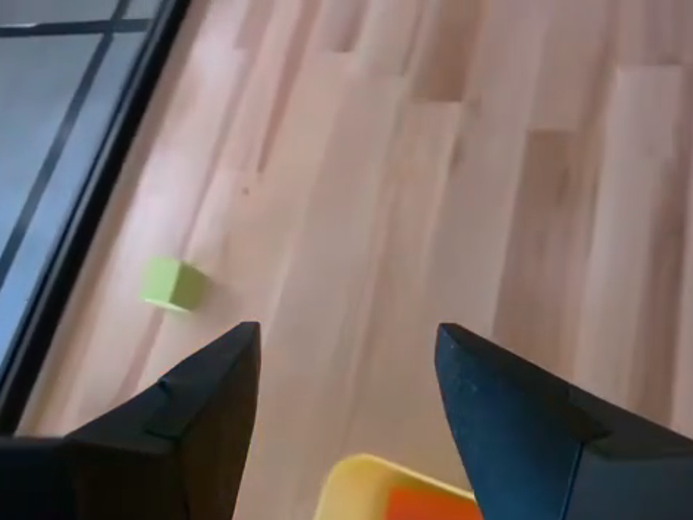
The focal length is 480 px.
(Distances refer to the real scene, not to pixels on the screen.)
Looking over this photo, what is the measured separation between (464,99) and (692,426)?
22.8 centimetres

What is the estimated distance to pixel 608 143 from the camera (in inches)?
11.56

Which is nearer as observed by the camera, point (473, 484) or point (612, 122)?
point (473, 484)

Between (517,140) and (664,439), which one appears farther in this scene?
(517,140)

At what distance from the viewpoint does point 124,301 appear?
0.354m

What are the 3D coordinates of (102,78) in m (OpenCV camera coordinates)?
(-0.971, -0.720, 1.818)

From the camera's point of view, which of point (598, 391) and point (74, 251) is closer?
point (598, 391)

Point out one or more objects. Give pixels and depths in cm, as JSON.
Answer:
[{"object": "light green block", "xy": [171, 284], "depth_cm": 32.1}]

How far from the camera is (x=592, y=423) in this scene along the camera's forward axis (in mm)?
66

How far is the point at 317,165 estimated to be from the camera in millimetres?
346

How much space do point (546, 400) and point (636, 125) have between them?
0.280 meters

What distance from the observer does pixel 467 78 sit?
13.20 inches

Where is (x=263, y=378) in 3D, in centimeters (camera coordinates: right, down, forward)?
(-5.4, 7.6, 30.3)

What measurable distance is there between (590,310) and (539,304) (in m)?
0.025

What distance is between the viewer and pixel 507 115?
1.042 feet

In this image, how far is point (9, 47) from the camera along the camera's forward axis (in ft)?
6.877

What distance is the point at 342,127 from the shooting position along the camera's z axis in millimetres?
351

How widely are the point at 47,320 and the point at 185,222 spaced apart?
137 mm
